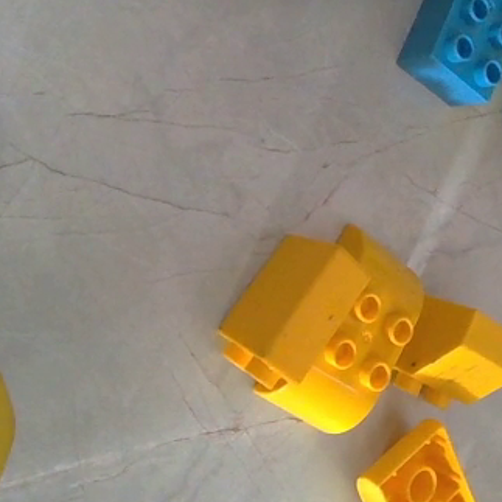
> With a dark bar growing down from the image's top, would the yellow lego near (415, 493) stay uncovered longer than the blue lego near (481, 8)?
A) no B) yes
B
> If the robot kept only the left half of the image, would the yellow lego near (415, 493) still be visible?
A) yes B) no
B
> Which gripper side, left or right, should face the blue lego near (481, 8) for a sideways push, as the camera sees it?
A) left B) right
B
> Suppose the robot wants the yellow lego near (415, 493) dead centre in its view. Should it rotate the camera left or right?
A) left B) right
B
